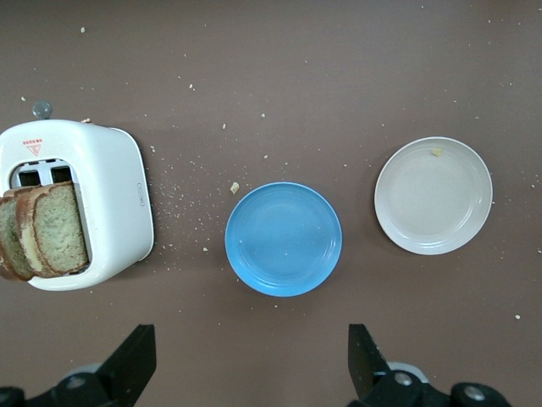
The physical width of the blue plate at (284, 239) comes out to 20 cm.
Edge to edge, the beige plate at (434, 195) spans 20 cm.
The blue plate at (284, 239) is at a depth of 57 cm.
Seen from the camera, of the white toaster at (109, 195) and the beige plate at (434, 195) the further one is the beige plate.
